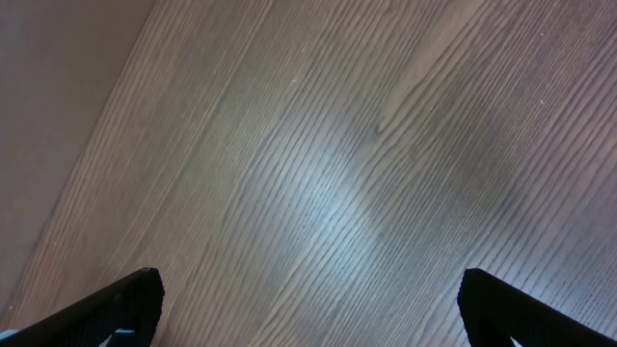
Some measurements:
[request] What's the depth to the point at (27,216)? Answer in a sentence.
[reply] In camera coordinates, the point at (27,216) has a depth of 18.1 inches.
[request] Tell me the distance from the viewpoint to the point at (539,25). Answer in a sentence.
[reply] The point at (539,25) appears at a camera distance of 13.6 inches.
[request] What distance separates the point at (134,101) from the camera? Answer in a sentence.
[reply] Measured from the camera, the point at (134,101) is 18.2 inches away.
[request] I'd like to know the distance between the point at (539,25) and the point at (513,315). Answer in a sentence.
[reply] The distance separating the point at (539,25) and the point at (513,315) is roughly 15.8 inches.
[request] how much further back is the point at (331,312) compared to the point at (513,315)
Answer in a sentence.
[reply] Seen from the camera, the point at (331,312) lies further off than the point at (513,315) by about 12.8 inches.
[request] The point at (449,65): less than 7.9 inches from camera?
[reply] no
[request] Depth to the point at (51,309), please. Answer in a sentence.
[reply] The camera sees the point at (51,309) at a depth of 19.4 inches.
